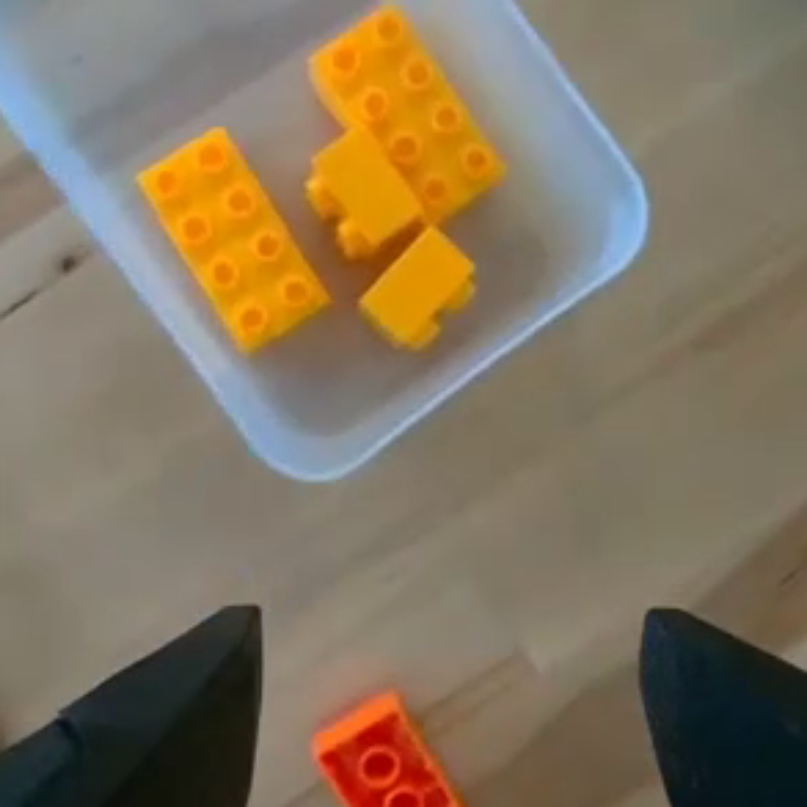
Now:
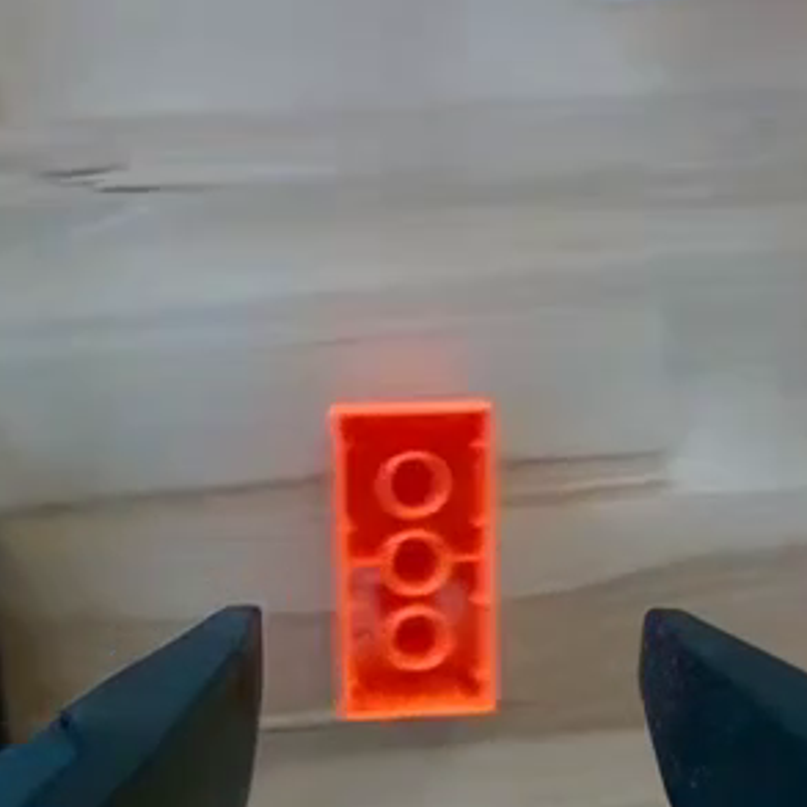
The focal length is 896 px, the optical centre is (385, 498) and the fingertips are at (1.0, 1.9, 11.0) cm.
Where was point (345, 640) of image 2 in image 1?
out of view
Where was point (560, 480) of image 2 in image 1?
[463, 703]
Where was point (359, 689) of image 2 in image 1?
out of view
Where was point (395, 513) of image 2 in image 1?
[377, 786]
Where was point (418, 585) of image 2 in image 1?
out of view
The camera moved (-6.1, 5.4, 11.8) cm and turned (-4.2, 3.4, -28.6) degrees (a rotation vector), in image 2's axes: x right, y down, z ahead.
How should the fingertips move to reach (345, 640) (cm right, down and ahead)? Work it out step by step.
Same point in image 1: out of view, so can't triangulate
Depth ≈ 18.0 cm
Right of the camera = (x − centre x) × depth / focal length = (345 − 385) × 18.0 / 896 = -0.8 cm
Down from the camera = (y − centre y) × depth / focal length = (640 − 498) × 18.0 / 896 = 2.9 cm
From the fingertips = (right, down, depth) − fingertips = (-0.8, 2.9, 18.0) − (1.0, 1.9, 11.0) = (-1.8, 1.0, 7.0) cm
Between the fingers? no
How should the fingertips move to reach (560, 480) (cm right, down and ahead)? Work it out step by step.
Same point in image 1: (463, 703)
Lens distortion: small
Without the rotation = (463, 703) rotated by (4.2, -3.4, 28.6) degrees = (321, 637)
Disparity in x = 321 − 560 = -239 px
Pixels from centre = 321 − 385 = -64 px
Depth = (focal length × move right − pixels from centre × move ahead) / disparity = (896 × (-6.1) − (-64) × 11.8) / (-239) = (-5465.6 − (-755.2)) / (-239) = -4710.4 / (-239) = 19.7 cm
Right of the camera = (x − centre x) × depth / focal length = (560 − 385) × 19.7 / 896 = 3.8 cm
Down from the camera = (y − centre y) × depth / focal length = (480 − 498) × 19.7 / 896 = -0.4 cm
From the fingertips = (right, down, depth) − fingertips = (3.8, -0.4, 19.7) − (1.0, 1.9, 11.0) = (2.8, -2.3, 8.7) cm
Between the fingers? no
